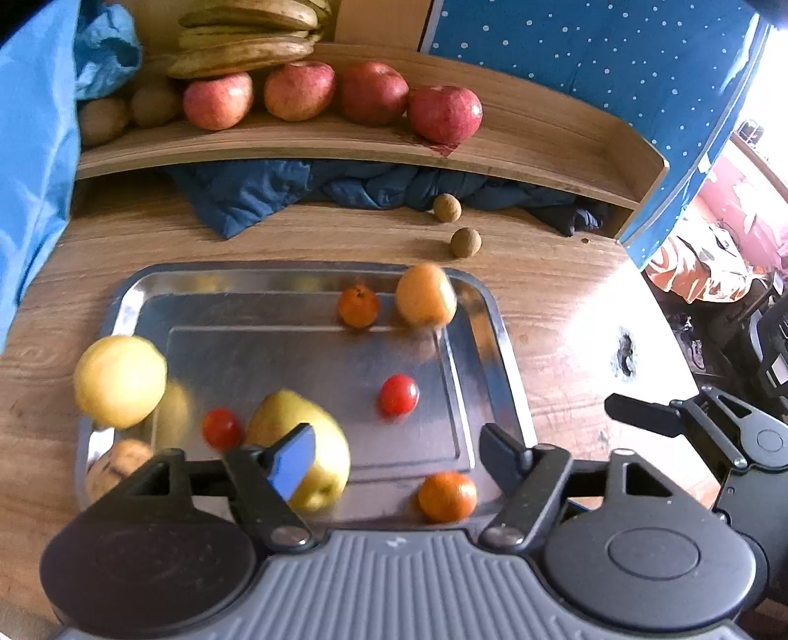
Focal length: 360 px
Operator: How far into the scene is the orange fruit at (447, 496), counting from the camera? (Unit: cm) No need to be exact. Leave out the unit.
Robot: 18
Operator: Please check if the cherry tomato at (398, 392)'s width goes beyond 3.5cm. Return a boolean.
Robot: False
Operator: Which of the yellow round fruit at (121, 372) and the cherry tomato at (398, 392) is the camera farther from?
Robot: cherry tomato
